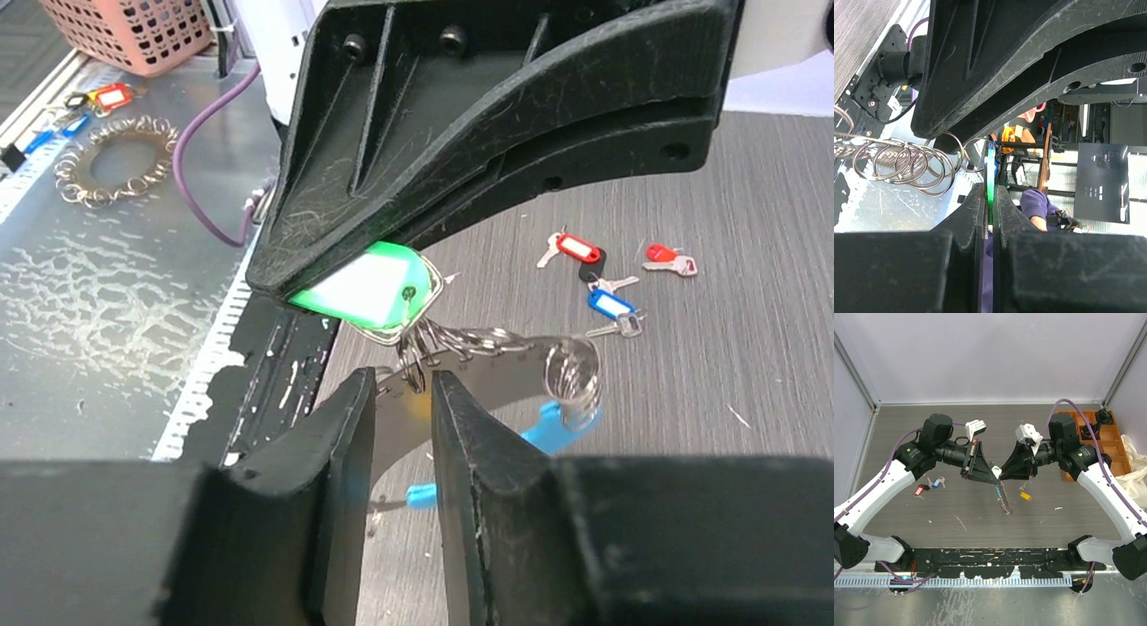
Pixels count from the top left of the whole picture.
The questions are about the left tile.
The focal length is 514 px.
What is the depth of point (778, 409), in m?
0.443
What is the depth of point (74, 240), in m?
0.605
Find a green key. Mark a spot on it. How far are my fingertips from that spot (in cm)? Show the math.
Where the fingertips would meet: at (402, 380), depth ≈ 14.9 cm
Green key: at (369, 289), depth ≈ 12.6 cm
Ahead = object depth - fingertip depth = 12.6 - 14.9 = -2.3 cm
Right of the fingertips ≈ -0.8 cm
Down from the fingertips ≈ -2.5 cm
Distance = √(ahead² + right² + down²) = √((-2.3)² + (-0.8)² + (-2.5)²) = 3.5 cm
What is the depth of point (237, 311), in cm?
53.6
